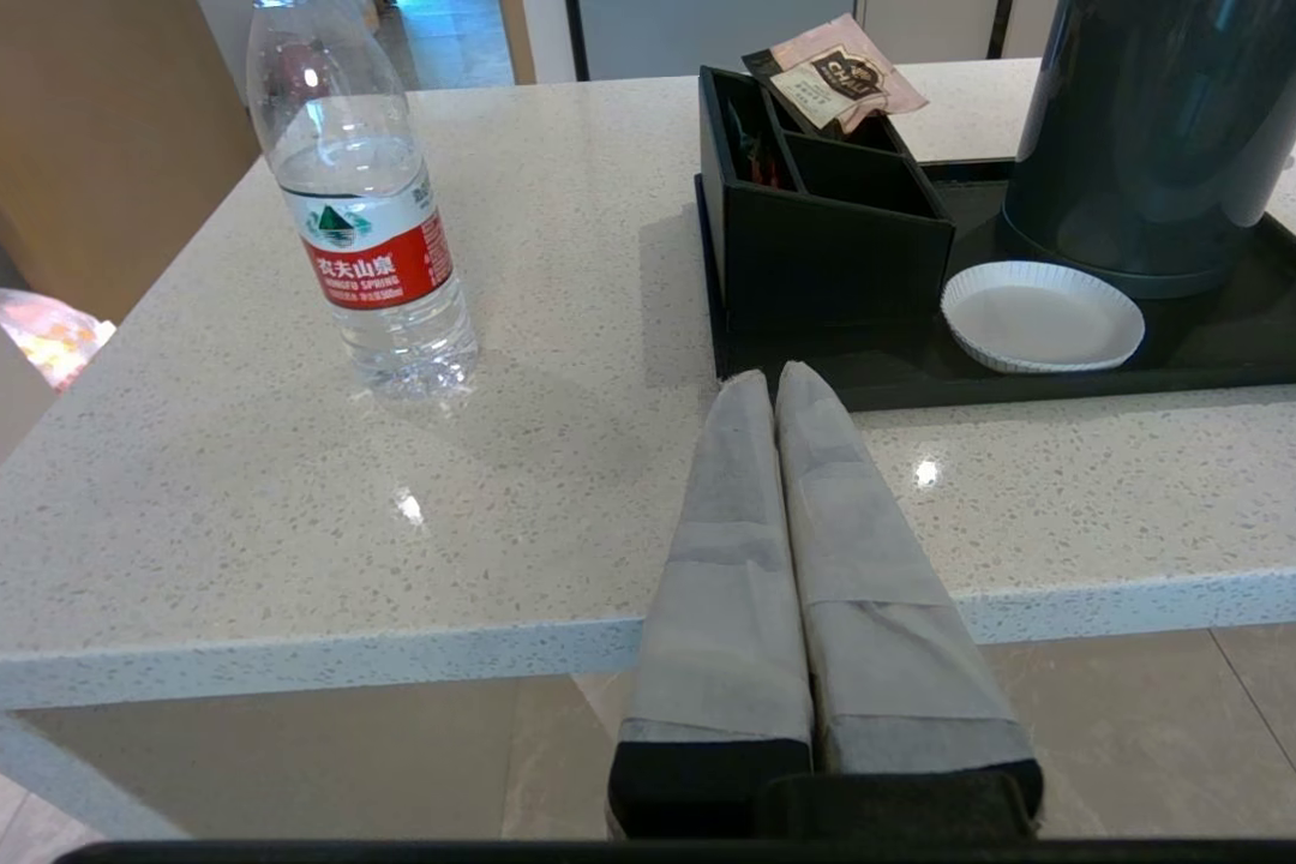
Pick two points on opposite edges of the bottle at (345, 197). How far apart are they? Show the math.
Physical span ≈ 6.0 cm
Endpoints: (292, 214), (428, 173)
Span in pixels = √((428 − 292)² + (214 − 173)²) = 142 px
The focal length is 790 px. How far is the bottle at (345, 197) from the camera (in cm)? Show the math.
Distance = focal length × physical span / span in pixels = 790 × 6.0 / 142 = 33.4 cm
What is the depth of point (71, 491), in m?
0.378
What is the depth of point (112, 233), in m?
2.003
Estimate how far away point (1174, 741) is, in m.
1.167
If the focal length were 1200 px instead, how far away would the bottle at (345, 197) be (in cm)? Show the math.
Distance = focal length × physical span / span in pixels = 1200 × 6.0 / 142 = 50.7 cm
